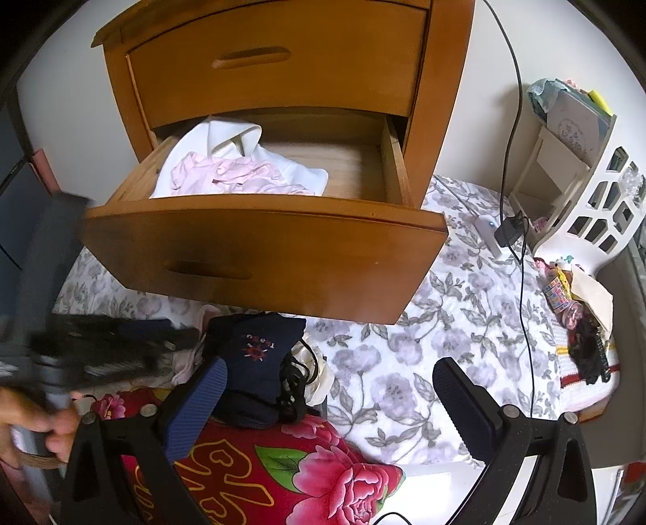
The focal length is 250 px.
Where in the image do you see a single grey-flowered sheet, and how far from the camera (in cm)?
(452, 323), 38.7 cm

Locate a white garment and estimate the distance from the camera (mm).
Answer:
[226, 141], 286 mm

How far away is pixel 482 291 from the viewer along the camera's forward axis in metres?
0.420

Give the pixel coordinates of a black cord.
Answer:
(291, 384)

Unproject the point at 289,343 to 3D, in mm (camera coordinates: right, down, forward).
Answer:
(-44, 68, 278)

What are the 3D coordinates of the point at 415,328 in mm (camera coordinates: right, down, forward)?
(144, 72, 383)

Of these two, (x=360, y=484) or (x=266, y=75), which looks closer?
(x=360, y=484)

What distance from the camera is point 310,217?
0.144 metres

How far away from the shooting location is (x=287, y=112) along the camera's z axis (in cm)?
34.1

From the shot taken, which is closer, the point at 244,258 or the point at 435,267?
the point at 244,258

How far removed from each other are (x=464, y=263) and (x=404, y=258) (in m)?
0.369

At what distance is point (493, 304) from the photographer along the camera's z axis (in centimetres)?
40.5

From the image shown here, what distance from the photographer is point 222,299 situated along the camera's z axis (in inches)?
10.11

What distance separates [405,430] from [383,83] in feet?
1.462

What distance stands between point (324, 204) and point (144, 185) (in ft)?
1.008

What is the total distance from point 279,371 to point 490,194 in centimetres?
74.1

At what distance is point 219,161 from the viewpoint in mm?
279

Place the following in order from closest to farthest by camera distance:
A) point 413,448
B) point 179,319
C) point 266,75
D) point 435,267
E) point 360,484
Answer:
point 360,484 → point 266,75 → point 413,448 → point 179,319 → point 435,267

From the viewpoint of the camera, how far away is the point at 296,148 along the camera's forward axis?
359mm

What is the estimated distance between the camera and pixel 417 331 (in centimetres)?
38.0
